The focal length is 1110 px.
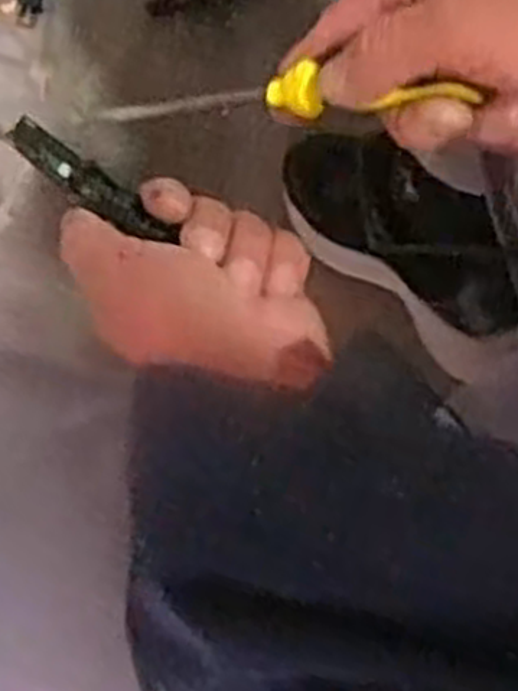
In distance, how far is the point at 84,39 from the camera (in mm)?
915

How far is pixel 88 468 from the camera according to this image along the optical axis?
0.42 m

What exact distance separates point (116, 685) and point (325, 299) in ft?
1.65

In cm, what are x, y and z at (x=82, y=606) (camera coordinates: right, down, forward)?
(-6.0, 8.7, 39.2)

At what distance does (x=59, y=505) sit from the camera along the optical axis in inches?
16.12

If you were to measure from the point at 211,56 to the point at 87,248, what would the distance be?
51.9 centimetres

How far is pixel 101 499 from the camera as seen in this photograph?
0.42 metres

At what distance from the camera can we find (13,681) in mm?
379

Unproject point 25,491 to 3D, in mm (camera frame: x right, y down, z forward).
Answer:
(-84, 51, 409)

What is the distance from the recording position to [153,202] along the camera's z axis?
1.370ft

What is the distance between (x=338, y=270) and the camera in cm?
84.0

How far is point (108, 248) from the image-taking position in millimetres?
403

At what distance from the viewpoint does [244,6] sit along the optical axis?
2.885 ft

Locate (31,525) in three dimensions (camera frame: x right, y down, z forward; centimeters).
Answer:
(-8.0, 6.2, 40.3)
